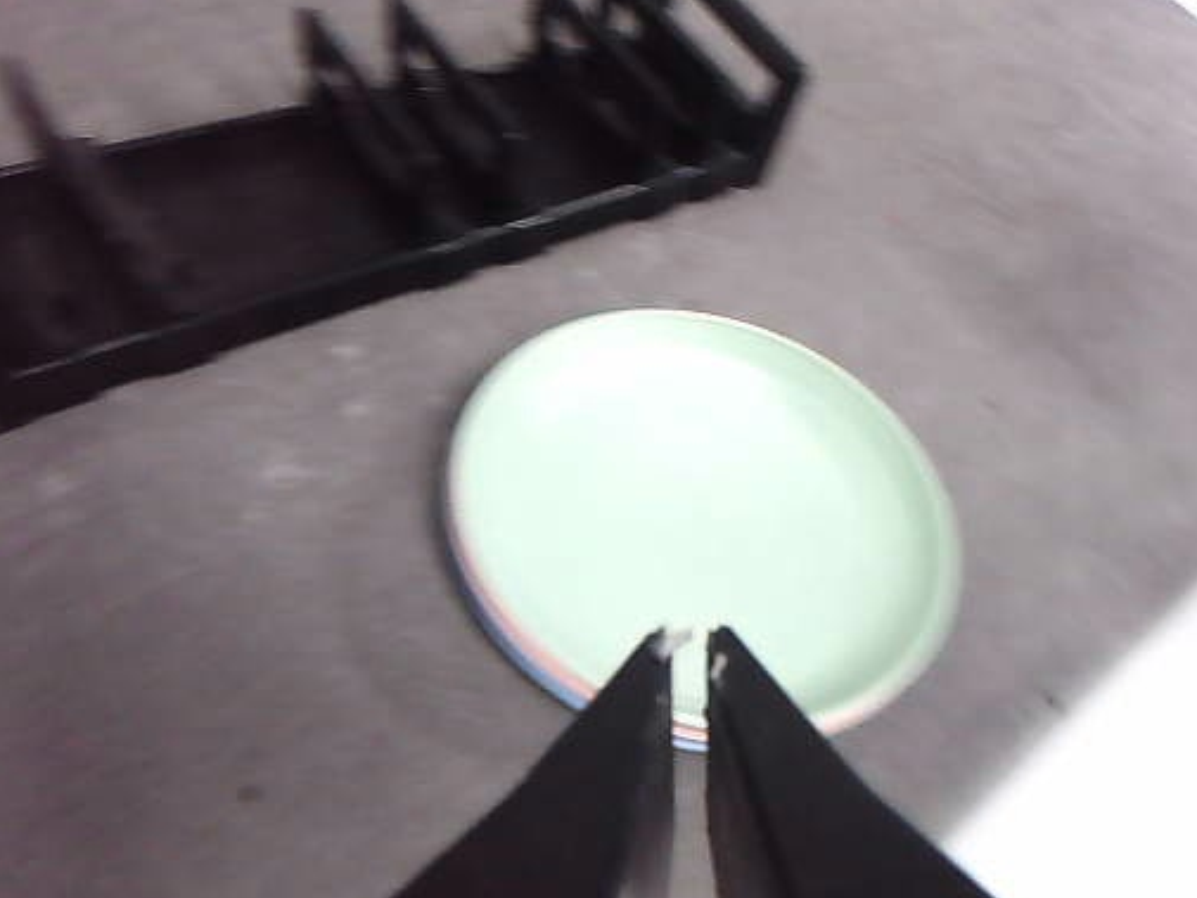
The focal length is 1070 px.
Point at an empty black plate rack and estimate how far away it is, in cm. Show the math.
Position in the image: (344, 190)
Endpoints: (313, 13), (404, 292)
Apparent size = √((404 − 313)² + (292 − 13)²) = 293 px
Physical size ≈ 13.0 cm
Depth = focal length × physical size ÷ apparent size = 1070 × 13.0 ÷ 293 = 47.5 cm
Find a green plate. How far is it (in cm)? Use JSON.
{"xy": [702, 520], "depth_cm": 46.6}
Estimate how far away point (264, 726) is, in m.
0.369
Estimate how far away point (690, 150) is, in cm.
57.9
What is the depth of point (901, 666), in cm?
42.6
